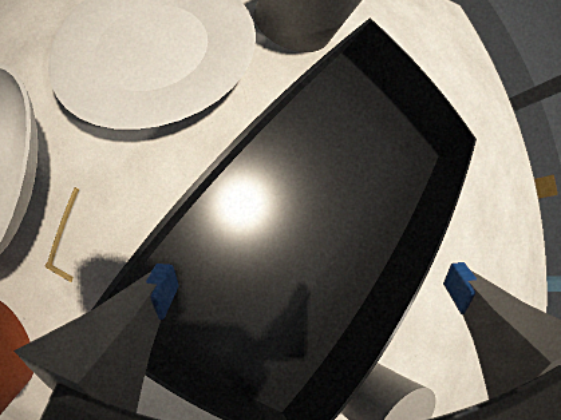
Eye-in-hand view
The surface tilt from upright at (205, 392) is 0 degrees.
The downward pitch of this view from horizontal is 71 degrees.
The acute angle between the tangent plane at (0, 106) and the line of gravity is 42 degrees.
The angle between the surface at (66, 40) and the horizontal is 21 degrees.
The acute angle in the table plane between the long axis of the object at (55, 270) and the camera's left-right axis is 70 degrees.
